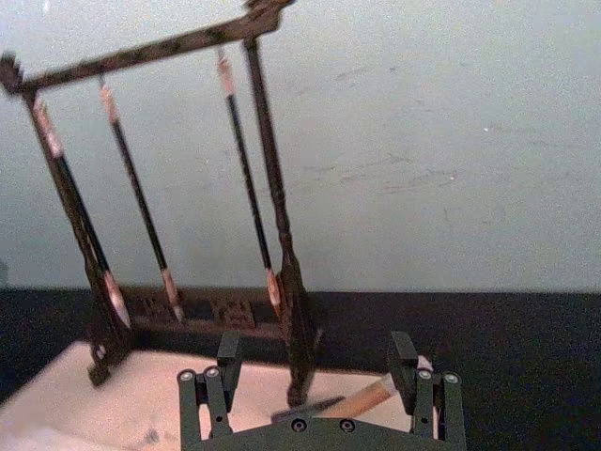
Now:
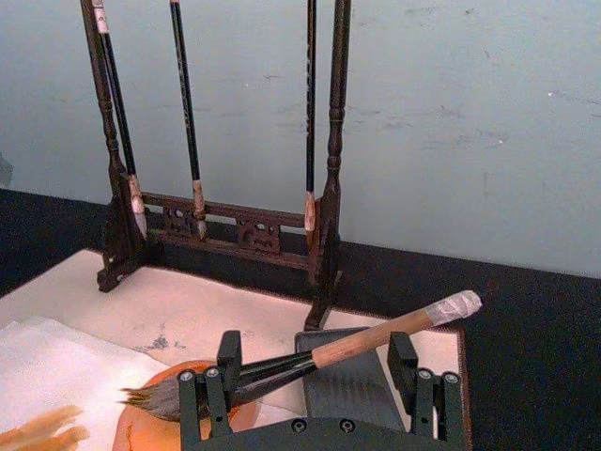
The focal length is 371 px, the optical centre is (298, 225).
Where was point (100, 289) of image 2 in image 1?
[93, 385]
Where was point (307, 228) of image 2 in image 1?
[273, 302]
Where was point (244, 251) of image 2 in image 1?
[222, 328]
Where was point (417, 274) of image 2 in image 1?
[399, 317]
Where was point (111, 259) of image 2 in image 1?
[99, 353]
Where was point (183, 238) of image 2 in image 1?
[165, 322]
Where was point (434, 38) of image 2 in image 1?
[368, 95]
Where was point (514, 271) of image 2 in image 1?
[494, 297]
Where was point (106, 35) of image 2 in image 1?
[61, 156]
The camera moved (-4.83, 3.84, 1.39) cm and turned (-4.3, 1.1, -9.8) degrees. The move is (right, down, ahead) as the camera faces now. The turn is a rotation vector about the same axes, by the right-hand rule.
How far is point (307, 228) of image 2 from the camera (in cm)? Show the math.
In image 1: (273, 302)
Lens distortion: small
With the camera's turn undone = (273, 302) rotated by (4.3, -1.1, 9.8) degrees = (256, 268)
Shift in x = 256 - 307 = -51 px
Pixels from centre = 256 - 298 = -42 px
Depth = (focal length · move right - pixels from centre · move ahead) / shift = (371 · (-4.83) - (-42) · 1.39) / (-51) = (-1791.93 - (-58.38)) / (-51) = -1733.55 / (-51) = 34.0 cm
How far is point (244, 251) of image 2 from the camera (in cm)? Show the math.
In image 1: (222, 328)
Lens distortion: small
With the camera's turn undone = (222, 328) rotated by (4.3, -1.1, 9.8) degrees = (202, 284)
Shift in x = 202 - 244 = -42 px
Pixels from centre = 202 - 298 = -96 px
Depth = (focal length · move right - pixels from centre · move ahead) / shift = (371 · (-4.83) - (-96) · 1.39) / (-42) = (-1791.93 - (-133.44)) / (-42) = -1658.49 / (-42) = 39.5 cm
